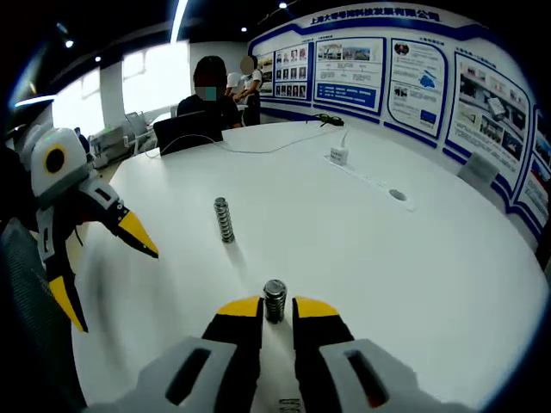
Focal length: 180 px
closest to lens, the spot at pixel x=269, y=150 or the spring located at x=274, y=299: The spring located at x=274, y=299
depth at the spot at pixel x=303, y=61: 2.166m
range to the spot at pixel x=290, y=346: 0.120m
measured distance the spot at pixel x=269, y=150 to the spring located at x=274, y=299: 0.433m
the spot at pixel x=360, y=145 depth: 0.573m
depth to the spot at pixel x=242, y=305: 0.086m
